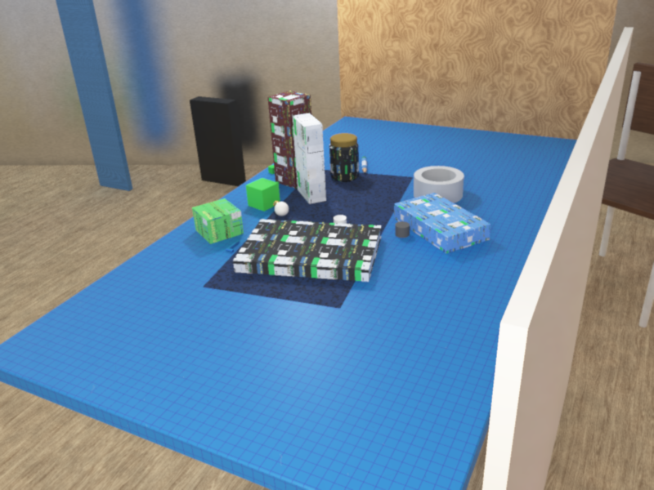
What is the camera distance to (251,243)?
3.797 ft

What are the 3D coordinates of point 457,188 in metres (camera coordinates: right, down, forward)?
(0.281, -0.122, 1.322)

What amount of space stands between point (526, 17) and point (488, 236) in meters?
0.72

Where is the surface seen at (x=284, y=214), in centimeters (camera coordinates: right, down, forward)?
(-9.1, -6.5, 130.3)

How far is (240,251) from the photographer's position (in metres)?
1.13

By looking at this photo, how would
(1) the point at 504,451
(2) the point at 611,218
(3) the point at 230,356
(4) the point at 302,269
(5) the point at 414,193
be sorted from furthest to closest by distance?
(2) the point at 611,218
(5) the point at 414,193
(4) the point at 302,269
(3) the point at 230,356
(1) the point at 504,451

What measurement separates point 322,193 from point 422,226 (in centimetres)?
27.1

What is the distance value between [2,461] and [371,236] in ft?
4.73

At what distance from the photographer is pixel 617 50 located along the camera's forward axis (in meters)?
1.28

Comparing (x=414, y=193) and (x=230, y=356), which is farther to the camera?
(x=414, y=193)

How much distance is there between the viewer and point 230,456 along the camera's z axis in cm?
73.6

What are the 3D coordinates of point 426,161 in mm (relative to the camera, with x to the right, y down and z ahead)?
(253, -213, 1561)

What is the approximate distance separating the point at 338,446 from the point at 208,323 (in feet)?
1.09

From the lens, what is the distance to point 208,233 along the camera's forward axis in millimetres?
1209

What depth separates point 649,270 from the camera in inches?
103.90

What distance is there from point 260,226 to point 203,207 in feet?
0.41

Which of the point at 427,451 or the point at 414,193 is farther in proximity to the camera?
the point at 414,193

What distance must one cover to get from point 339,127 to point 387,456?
49.71 inches

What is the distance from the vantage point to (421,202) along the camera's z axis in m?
1.26

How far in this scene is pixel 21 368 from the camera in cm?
90.0

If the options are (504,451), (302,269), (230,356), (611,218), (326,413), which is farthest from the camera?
(611,218)

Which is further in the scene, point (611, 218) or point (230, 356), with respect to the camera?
point (611, 218)

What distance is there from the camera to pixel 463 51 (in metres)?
1.68
